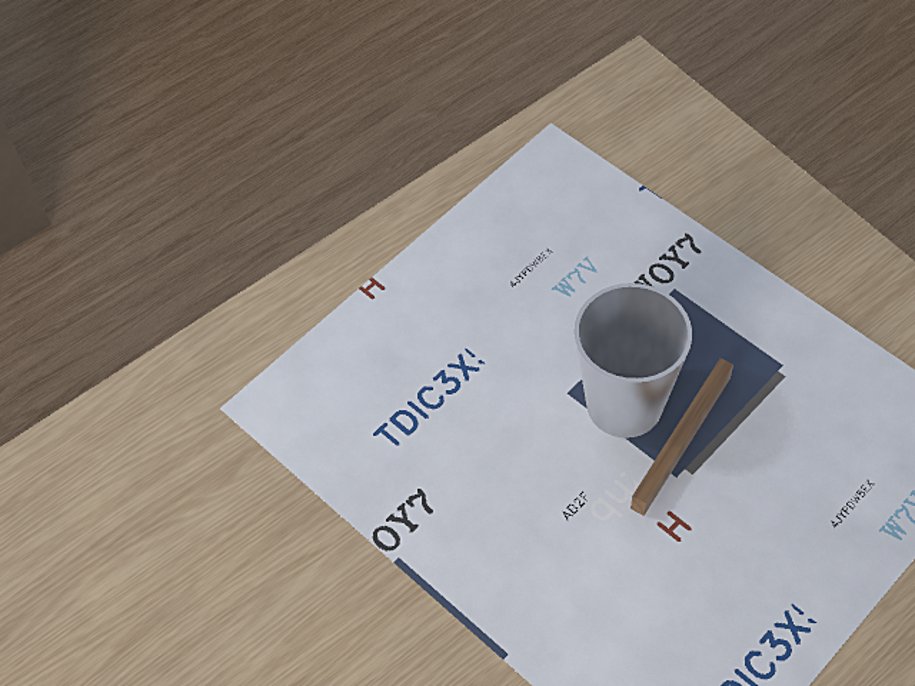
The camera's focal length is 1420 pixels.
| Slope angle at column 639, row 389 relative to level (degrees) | 84 |
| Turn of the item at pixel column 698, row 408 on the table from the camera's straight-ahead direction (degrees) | 37 |
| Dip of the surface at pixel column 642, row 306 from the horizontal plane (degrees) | 83 |
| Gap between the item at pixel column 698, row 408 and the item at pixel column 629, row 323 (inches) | 0.6 |
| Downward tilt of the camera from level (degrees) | 58 |
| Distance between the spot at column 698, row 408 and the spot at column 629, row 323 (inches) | 3.0 |
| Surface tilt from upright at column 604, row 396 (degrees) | 7 |
